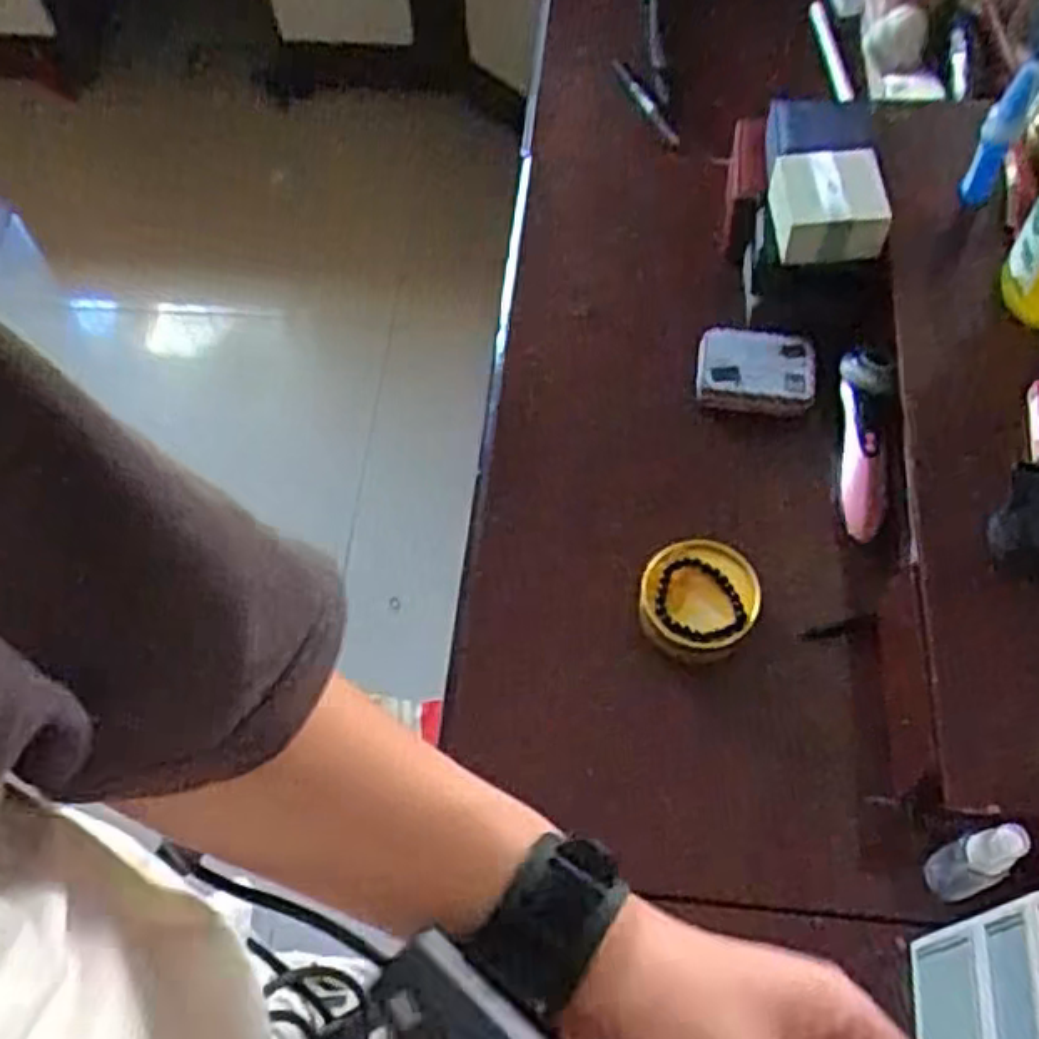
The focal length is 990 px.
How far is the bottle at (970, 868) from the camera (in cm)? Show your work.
Edges: (926, 886), (1030, 836)
Real size ≈ 6.8 cm
Size in pixels = √((1030 - 926)² + (886 - 836)²) = 115 px
Distance = focal length × real size / size in pixels = 990 × 6.8 / 115 = 58.5 cm
